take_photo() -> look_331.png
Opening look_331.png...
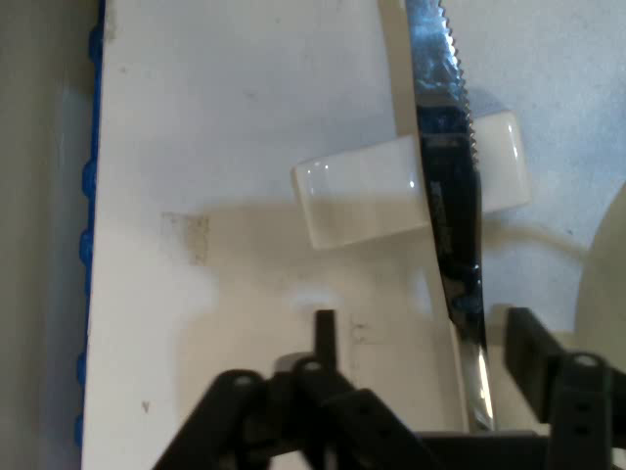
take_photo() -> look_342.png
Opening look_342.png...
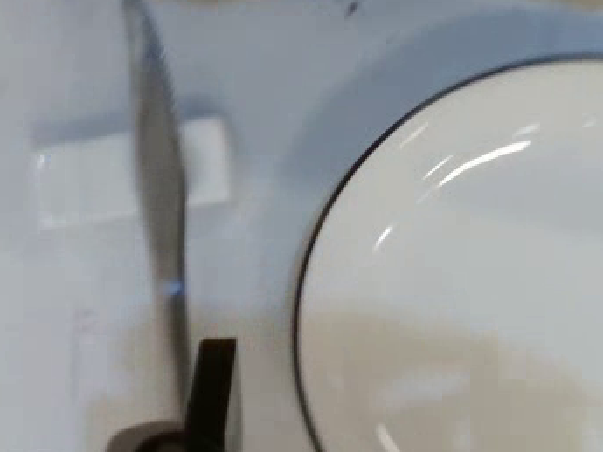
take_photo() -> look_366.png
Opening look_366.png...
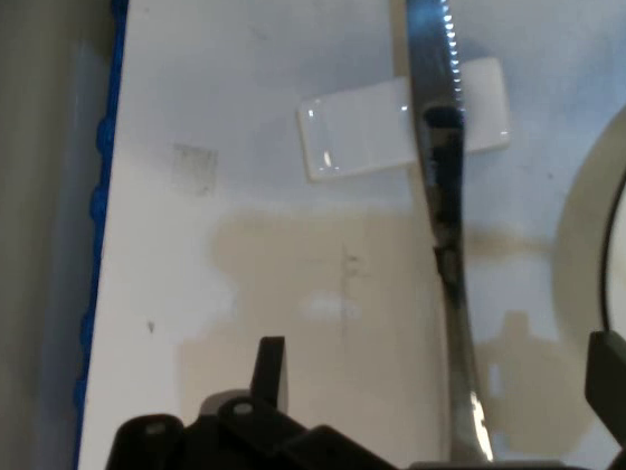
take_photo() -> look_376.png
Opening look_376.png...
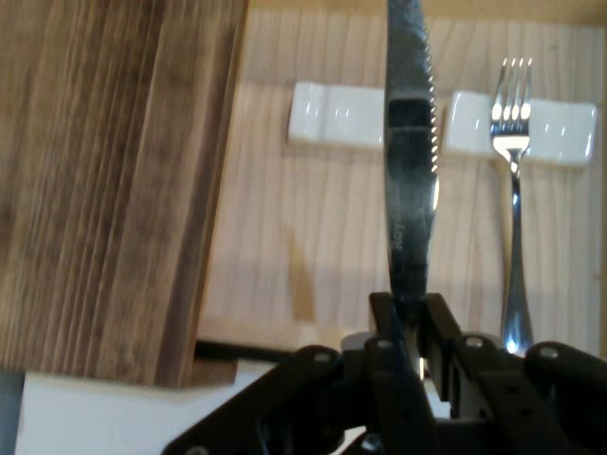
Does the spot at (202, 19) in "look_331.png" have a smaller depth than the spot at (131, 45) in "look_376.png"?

yep

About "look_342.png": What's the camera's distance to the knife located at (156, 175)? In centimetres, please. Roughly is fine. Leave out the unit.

38

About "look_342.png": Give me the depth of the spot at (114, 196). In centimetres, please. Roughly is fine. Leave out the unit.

38

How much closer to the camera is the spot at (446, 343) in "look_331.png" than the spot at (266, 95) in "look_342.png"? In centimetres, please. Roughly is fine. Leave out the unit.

17

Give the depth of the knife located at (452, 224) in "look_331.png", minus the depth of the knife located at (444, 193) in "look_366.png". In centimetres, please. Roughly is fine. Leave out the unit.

-6

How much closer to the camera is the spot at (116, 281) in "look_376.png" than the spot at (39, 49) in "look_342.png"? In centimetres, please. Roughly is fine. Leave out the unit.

7

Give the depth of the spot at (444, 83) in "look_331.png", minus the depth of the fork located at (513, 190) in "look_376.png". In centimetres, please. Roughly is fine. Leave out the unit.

-24

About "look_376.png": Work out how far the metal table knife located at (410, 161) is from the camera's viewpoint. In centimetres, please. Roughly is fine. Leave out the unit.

16

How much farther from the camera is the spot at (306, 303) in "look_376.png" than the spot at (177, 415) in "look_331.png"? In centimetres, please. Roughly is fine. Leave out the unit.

20

